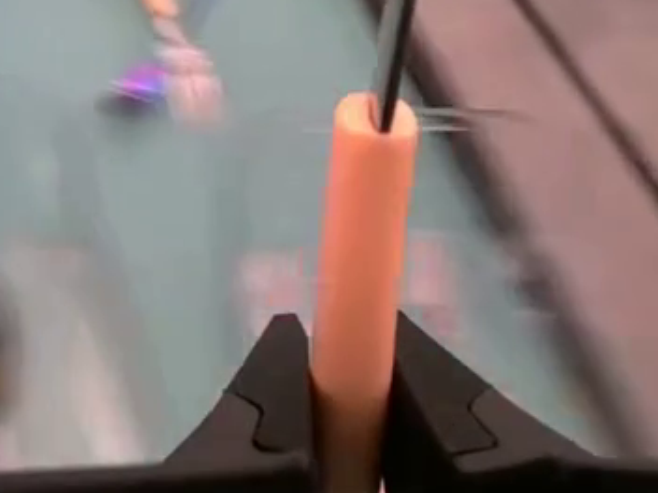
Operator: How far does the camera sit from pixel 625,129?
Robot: around 70.6 inches
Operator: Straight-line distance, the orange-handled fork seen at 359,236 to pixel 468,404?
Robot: around 0.9 inches
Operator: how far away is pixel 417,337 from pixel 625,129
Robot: around 75.1 inches
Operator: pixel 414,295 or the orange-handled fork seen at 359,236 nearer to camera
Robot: the orange-handled fork seen at 359,236
